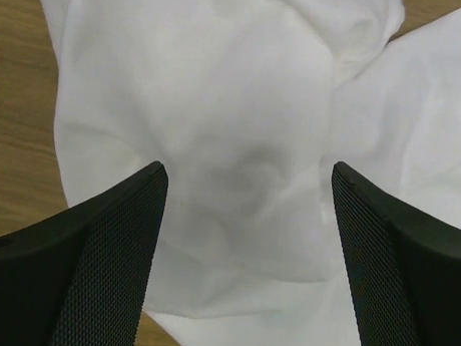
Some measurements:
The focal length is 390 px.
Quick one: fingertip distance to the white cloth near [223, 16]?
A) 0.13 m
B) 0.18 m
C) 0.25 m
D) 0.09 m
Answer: D)
